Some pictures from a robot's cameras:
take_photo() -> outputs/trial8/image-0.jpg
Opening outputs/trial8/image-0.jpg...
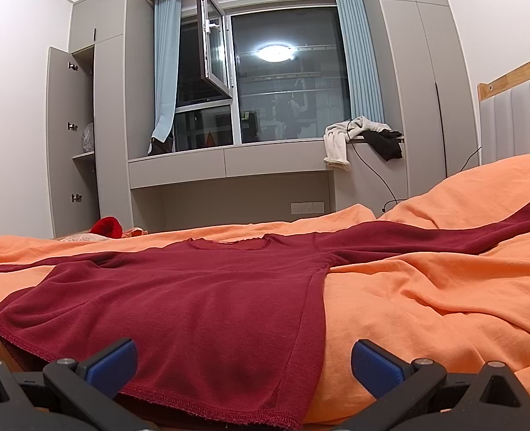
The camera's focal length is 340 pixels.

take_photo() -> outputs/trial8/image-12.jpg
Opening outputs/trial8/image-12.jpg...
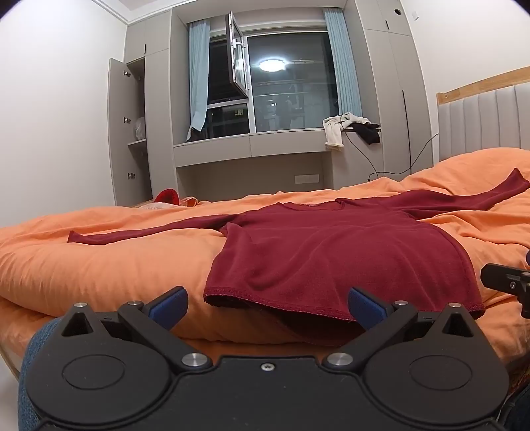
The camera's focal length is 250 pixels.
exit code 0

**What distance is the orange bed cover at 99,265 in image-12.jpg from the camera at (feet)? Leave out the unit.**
0.9

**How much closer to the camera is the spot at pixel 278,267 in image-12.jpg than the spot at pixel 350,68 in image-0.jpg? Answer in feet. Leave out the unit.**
7.1

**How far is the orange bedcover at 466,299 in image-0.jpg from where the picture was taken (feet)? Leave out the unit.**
1.0

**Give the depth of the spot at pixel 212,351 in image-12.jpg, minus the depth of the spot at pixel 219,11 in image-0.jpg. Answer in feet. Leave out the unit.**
-7.6

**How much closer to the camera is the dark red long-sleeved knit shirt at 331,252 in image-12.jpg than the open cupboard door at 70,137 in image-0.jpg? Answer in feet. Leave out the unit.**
6.5

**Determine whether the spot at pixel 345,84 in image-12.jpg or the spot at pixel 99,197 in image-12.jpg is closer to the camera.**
spot at pixel 99,197 in image-12.jpg

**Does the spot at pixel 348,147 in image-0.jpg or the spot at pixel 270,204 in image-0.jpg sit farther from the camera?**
spot at pixel 270,204 in image-0.jpg

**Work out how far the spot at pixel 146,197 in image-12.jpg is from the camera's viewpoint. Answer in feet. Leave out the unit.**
7.8

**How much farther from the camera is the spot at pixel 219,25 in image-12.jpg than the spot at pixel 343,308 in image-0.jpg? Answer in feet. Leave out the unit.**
6.2

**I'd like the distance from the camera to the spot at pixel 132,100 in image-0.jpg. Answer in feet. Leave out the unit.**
7.4

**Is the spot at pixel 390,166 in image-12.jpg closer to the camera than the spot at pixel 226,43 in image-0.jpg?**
yes

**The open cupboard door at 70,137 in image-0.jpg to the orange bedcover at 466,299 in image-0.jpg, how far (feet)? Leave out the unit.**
8.9

